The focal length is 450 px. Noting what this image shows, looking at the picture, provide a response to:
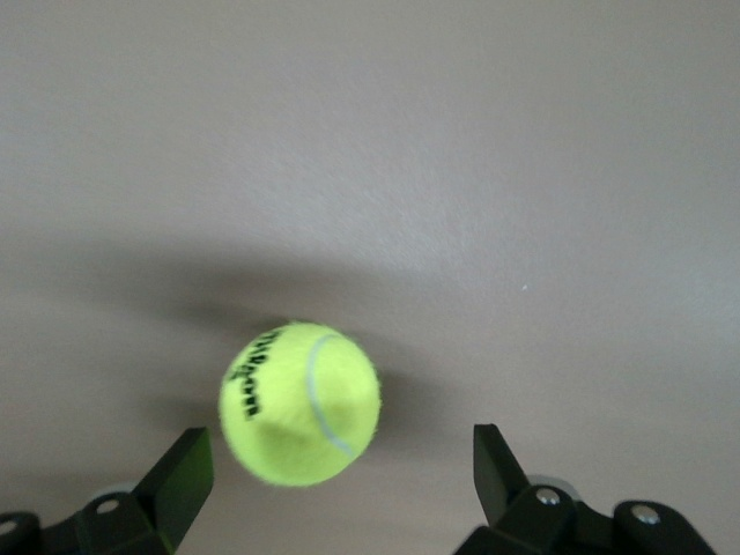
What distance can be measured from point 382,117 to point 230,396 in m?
0.15

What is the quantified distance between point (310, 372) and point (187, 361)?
0.255 ft

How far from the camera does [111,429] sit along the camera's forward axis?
0.21 m

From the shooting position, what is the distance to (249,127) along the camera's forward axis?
8.34 inches

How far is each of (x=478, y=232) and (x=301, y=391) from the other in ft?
0.39

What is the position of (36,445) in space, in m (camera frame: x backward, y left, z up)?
(-0.205, 0.156, -0.077)

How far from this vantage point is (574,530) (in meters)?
0.10

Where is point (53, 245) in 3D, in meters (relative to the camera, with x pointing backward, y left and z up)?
(-0.203, 0.146, 0.015)

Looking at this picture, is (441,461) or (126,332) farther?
(441,461)

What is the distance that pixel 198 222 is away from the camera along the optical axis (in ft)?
0.69

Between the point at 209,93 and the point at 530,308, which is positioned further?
the point at 530,308

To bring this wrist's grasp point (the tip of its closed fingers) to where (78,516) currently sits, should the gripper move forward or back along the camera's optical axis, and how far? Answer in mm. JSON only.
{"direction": "back", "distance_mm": 61}

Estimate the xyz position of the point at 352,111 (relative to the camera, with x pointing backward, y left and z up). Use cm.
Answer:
(-21.7, 1.0, 8.2)

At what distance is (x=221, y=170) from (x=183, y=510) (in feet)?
0.48

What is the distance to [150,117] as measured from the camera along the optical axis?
207 mm

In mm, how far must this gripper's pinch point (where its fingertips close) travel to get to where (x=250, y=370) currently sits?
45

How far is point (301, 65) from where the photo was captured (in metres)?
0.21

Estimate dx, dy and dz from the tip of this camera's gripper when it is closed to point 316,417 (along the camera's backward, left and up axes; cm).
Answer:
(-0.1, 1.0, 0.9)

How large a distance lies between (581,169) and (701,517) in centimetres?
20.6

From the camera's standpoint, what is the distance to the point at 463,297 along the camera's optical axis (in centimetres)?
22.8

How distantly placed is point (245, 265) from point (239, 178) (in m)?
0.04

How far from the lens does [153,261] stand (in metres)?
0.21

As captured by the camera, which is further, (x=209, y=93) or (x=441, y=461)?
(x=441, y=461)

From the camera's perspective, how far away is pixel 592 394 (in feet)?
0.78

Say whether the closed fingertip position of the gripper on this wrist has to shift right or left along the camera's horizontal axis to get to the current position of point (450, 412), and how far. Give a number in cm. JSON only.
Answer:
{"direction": "right", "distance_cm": 5.1}
